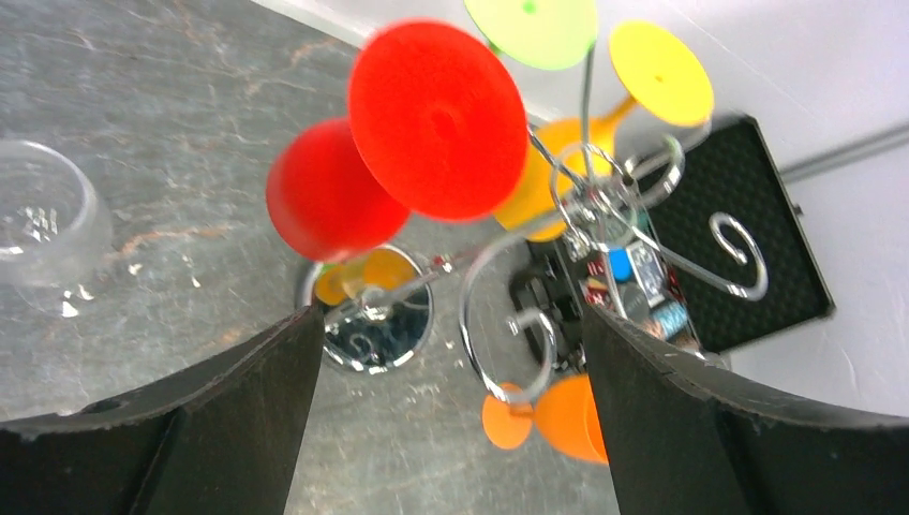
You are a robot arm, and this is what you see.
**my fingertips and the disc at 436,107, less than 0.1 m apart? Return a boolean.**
true

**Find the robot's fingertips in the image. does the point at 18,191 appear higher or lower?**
higher

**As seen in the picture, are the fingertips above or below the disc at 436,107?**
below

